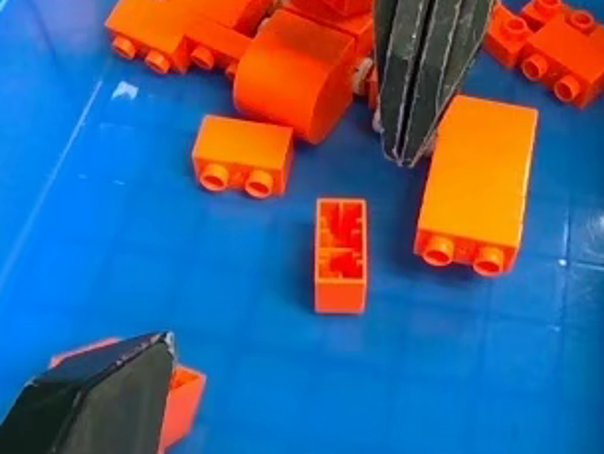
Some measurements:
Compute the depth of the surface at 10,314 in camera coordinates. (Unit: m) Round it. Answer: 0.23 meters
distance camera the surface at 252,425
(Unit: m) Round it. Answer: 0.21 meters
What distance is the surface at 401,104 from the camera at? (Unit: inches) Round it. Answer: 9 inches
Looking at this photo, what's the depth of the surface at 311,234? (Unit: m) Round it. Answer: 0.25 meters
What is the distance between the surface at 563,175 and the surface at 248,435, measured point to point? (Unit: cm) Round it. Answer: 14 centimeters
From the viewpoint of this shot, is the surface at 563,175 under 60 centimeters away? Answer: Yes
